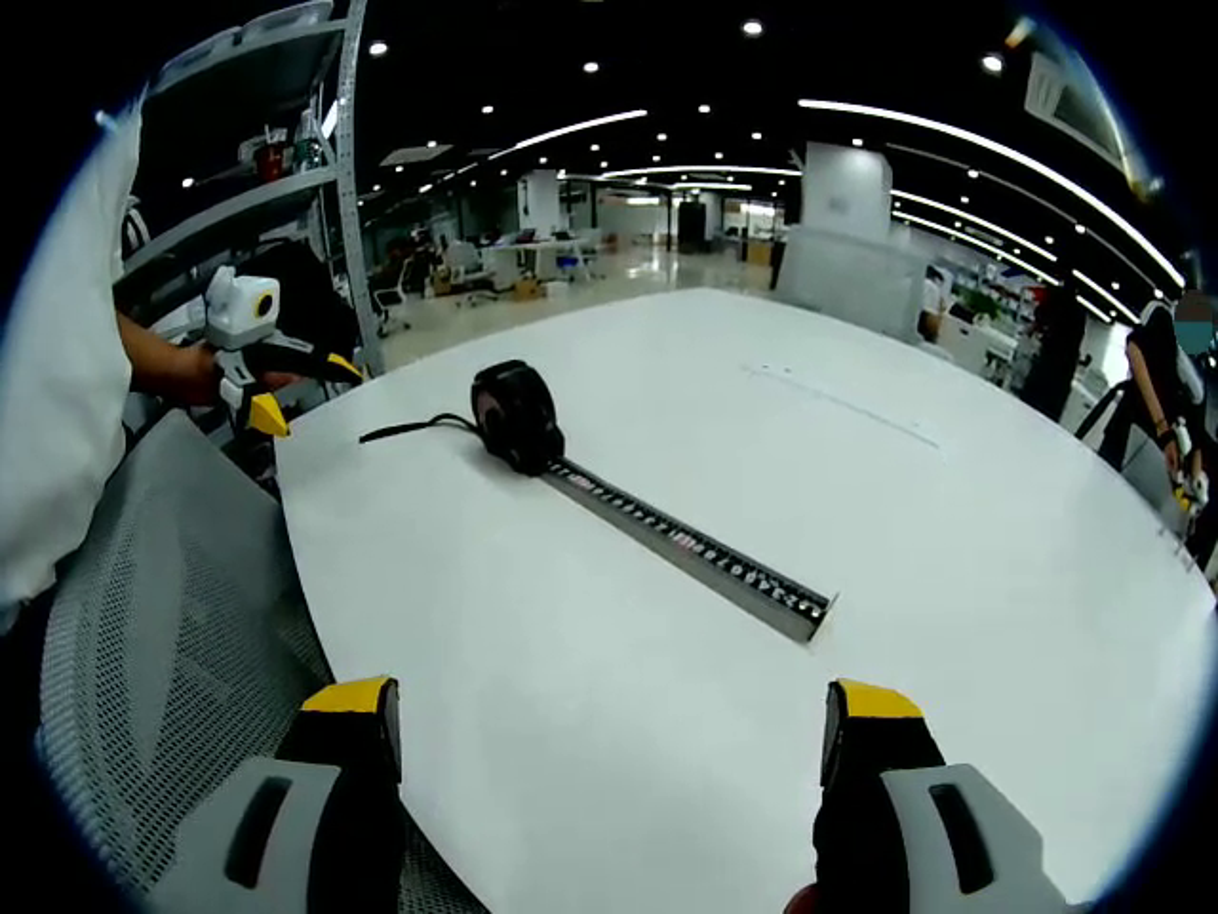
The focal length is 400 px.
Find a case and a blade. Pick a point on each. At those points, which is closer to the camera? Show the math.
Case: at (514, 414), depth ~ 31.9 cm
Blade: at (686, 545), depth ~ 25.4 cm
Depths: 25.4 < 31.9
Closer: blade
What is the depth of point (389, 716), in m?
0.08
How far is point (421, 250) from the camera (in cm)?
455.7
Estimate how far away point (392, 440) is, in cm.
41.1
